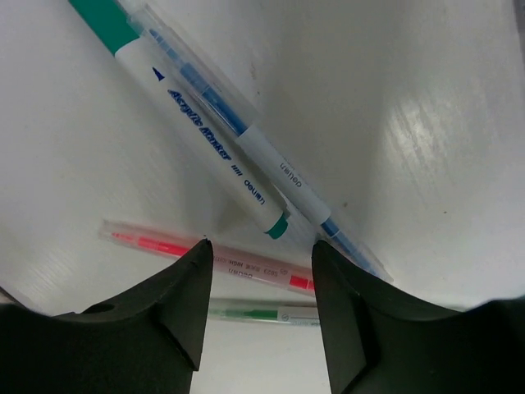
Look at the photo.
required lateral move for the green pen @ (x=223, y=309) = left
L/R of the blue pen @ (x=189, y=69) w.r.t. gripper = left
